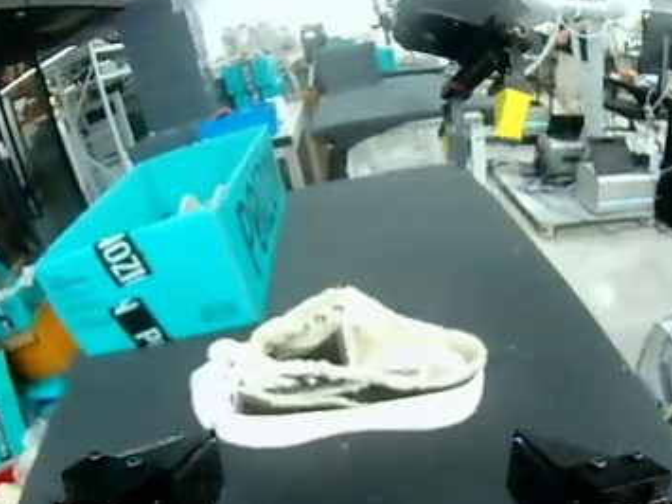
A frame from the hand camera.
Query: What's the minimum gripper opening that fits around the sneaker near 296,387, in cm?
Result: 12 cm
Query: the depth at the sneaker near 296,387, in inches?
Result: 12 in
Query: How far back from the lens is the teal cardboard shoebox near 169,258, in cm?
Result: 40 cm
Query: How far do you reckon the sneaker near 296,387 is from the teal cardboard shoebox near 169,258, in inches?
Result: 9 in
